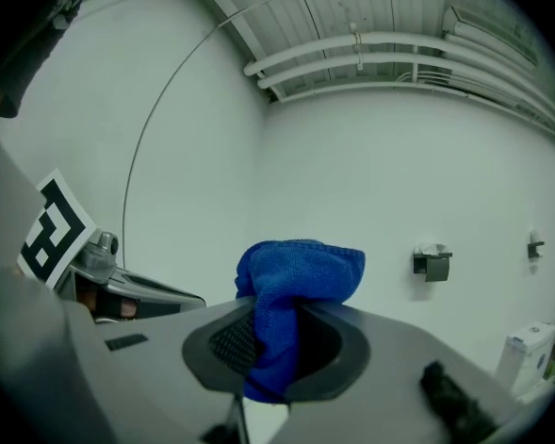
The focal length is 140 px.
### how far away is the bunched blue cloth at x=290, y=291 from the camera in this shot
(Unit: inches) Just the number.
3.2

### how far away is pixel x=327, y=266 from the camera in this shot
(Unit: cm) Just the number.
9.2

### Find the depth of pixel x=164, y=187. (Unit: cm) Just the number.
55.4

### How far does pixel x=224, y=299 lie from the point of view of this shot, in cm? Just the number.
81.3

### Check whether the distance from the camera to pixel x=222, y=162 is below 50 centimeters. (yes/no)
no

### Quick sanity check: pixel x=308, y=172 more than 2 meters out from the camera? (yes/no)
no

